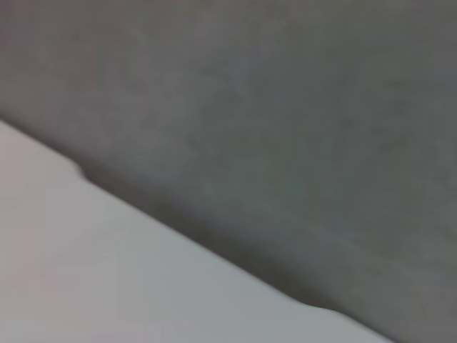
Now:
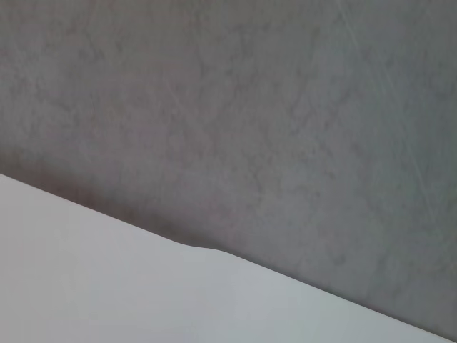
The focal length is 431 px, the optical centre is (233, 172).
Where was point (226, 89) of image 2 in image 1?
[354, 143]
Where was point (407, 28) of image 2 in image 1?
out of view
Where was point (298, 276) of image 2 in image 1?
out of view
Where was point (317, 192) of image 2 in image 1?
[447, 266]
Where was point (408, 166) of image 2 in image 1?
out of view
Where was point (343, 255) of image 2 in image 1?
out of view
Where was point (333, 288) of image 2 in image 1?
out of view
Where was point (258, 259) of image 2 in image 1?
[367, 320]
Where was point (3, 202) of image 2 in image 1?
[121, 236]
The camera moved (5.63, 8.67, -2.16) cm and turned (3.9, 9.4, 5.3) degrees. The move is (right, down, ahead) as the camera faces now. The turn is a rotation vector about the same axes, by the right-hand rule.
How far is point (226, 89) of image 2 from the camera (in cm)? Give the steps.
In image 1: (354, 143)
Lens distortion: small
With the camera's turn undone = (354, 143) rotated by (-3.9, -9.4, -5.3) degrees = (279, 165)
Shift in y = 165 - 89 = 76 px
Pixels from centre = 165 - 172 = -7 px
Depth = (focal length · move down - pixels from centre · move ahead) / shift = (431 · 8.67 - (-7) · (-2.16)) / 76 = (3736.77 - 15.12) / 76 = 3721.65 / 76 = 49.0 cm
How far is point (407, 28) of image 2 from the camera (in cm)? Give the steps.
In image 1: out of view, so can't triangulate
Depth ≈ 42.6 cm
